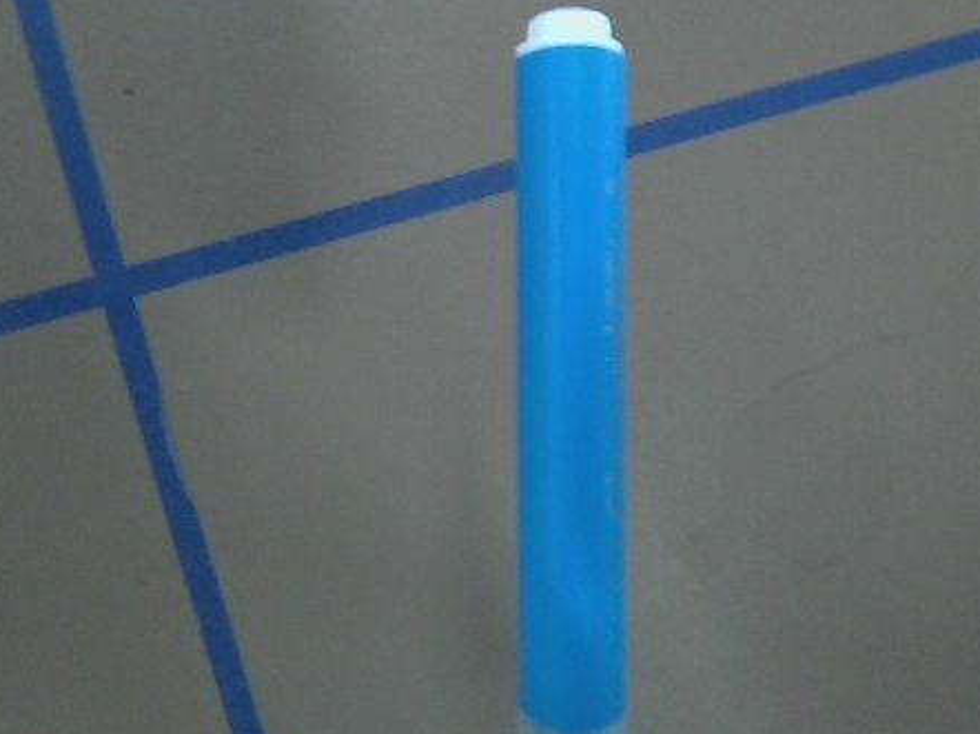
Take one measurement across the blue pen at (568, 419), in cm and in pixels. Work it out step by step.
Real size ~ 1.2 cm
Edges: (520, 419), (622, 419)
Apparent size = 622 - 520 = 102 px
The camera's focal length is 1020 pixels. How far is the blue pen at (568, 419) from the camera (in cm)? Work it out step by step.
Distance = focal length * real size / apparent size = 1020 * 1.2 / 102 = 12.0 cm
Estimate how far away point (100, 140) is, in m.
0.315
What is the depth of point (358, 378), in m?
0.330
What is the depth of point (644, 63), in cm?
33.3
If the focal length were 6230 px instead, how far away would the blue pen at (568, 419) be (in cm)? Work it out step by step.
Distance = focal length * real size / apparent size = 6230 * 1.2 / 102 = 73.3 cm
